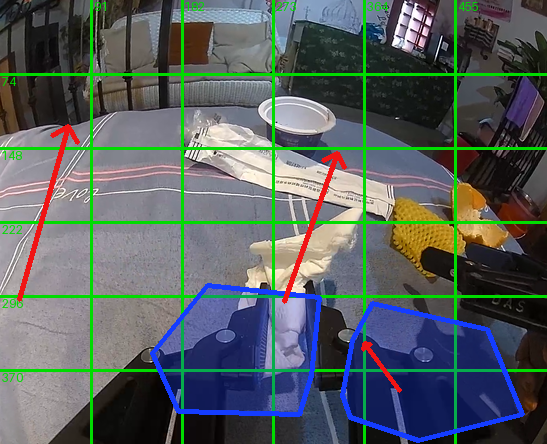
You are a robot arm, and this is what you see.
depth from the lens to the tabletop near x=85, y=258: 0.163 metres
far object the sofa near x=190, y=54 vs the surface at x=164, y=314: the sofa near x=190, y=54
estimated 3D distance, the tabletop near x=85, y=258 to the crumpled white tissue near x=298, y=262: 0.178 metres
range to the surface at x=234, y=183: 0.253 metres
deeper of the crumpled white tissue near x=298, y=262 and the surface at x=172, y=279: the surface at x=172, y=279
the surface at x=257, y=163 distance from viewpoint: 0.269 metres
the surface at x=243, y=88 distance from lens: 1.113 metres
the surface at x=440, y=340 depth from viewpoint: 0.153 metres
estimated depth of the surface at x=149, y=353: 0.063 metres
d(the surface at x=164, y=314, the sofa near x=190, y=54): 1.700 metres
